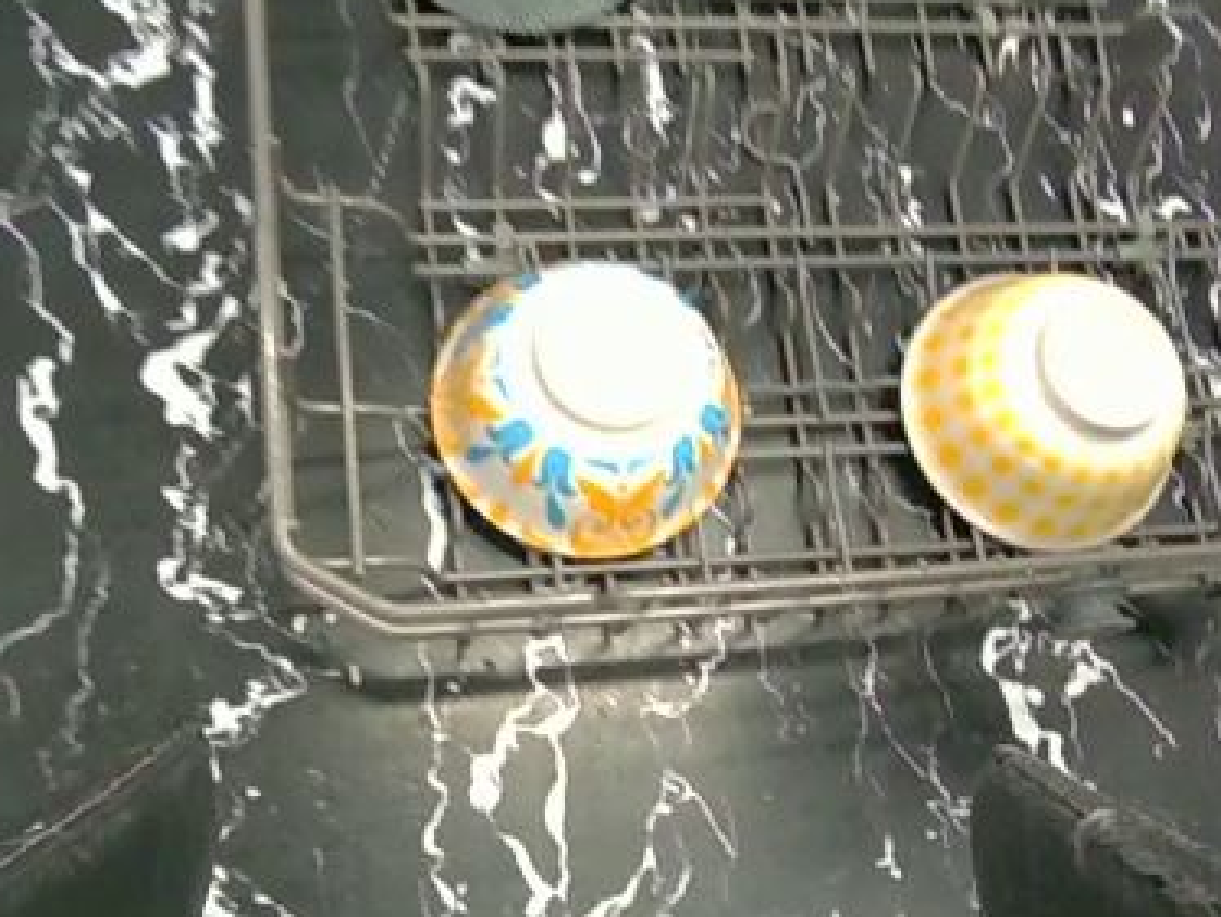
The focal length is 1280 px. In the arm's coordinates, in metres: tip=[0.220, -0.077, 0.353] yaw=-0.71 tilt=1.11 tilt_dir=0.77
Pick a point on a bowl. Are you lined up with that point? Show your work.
Bowl: at (586, 406)
Where the gripper would land if lowered straight down: (439, 851)
Error right in the picture: about 0.042 m
Error up in the picture: about 0.149 m
Picture right, in the arm's axes = (cos(yaw), sin(yaw)) = (cos(-0.71), sin(-0.71)) = (0.758, -0.652)
Picture up, in the arm's axes = (-sin(yaw), cos(yaw)) = (0.652, 0.758)
Move = error right * picture right + error up * picture up = 0.042 * (0.758, -0.652) + 0.149 * (0.652, 0.758) = (0.129, 0.086) m
New position = tip + move = (0.220, -0.077) + (0.129, 0.086) = (0.349, 0.009) m
Length of the move = sqrt(0.129^2 + 0.086^2) = 0.155 m
Lined up (within 0.02 m)? 0.155 >= 0.02, so no
